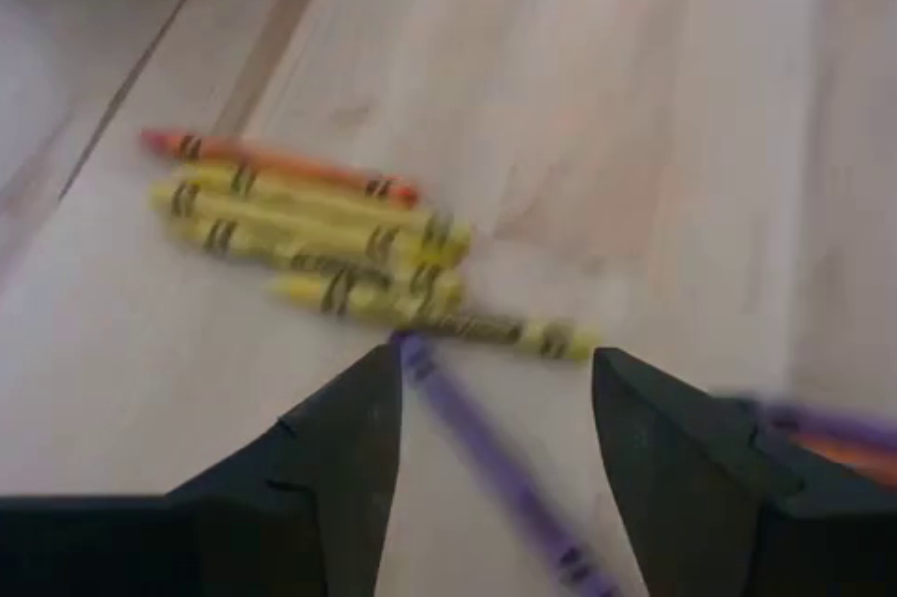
1. Poking the yellow crayons at <317, 233> so it drifts toward the purple crayon at <484, 454>: left or right side, as the camera sees it?
left
2. If the picture were flipped upside down, would the yellow crayons at <317, 233> be below the purple crayon at <484, 454>?
yes
3. Is 'go left' good advice for getting the gripper to the yellow crayons at <317, 233>, judging by the camera view?
yes
4. If the image is covered over from the bottom upward, is the yellow crayons at <317, 233> hidden before the purple crayon at <484, 454>?
no
